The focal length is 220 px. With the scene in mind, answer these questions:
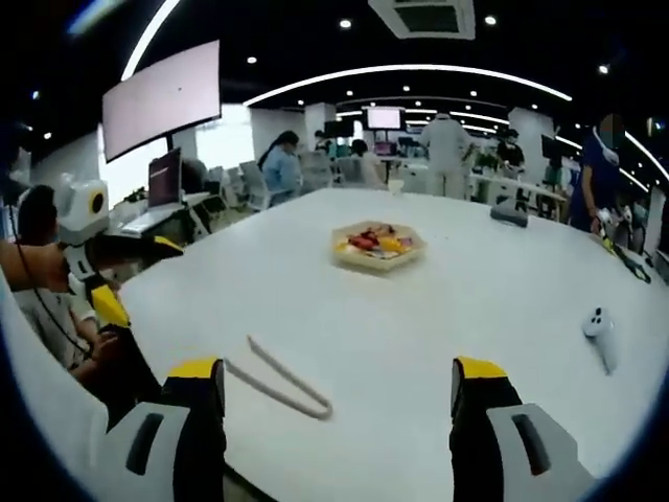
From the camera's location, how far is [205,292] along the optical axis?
375 mm

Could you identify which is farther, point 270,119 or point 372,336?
point 270,119

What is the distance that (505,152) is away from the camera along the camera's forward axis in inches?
104.06

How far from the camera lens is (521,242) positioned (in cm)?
50.5

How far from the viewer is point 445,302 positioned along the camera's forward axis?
1.040 feet

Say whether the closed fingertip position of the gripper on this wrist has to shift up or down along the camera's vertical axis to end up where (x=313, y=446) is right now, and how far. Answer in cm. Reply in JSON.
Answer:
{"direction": "down", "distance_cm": 11.4}

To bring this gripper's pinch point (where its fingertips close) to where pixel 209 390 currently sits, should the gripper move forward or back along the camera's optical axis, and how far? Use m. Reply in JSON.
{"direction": "back", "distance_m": 0.063}

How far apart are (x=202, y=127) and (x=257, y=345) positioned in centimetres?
538.0

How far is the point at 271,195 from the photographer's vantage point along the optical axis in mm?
1926

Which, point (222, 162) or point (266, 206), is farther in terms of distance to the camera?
point (222, 162)

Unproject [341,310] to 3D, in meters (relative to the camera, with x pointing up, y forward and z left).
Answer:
(-0.076, 0.324, -0.004)

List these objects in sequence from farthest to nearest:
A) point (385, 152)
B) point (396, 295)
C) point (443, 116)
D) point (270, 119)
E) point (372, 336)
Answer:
point (270, 119), point (385, 152), point (443, 116), point (396, 295), point (372, 336)

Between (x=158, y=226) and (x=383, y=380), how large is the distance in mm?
819

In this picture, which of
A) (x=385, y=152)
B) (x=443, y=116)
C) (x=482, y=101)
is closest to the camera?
(x=443, y=116)

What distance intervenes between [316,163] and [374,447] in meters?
2.807

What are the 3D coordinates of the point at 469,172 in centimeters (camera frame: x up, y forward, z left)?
(107.7, 223.7, -162.3)

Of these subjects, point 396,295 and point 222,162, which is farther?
point 222,162

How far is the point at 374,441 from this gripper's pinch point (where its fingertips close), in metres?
0.114

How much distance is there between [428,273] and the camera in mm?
396

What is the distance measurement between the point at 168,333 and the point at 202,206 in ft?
7.478

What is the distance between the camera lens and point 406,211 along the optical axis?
0.763 metres

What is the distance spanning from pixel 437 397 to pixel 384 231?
0.377 metres

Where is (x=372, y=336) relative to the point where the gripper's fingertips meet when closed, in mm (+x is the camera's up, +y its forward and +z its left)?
(-45, 146, -33)

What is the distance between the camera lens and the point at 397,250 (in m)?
0.438

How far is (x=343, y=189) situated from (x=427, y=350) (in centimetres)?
108.5

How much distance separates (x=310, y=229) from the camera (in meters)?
0.639

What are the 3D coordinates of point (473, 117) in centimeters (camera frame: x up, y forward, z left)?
(390.4, 433.7, -371.0)
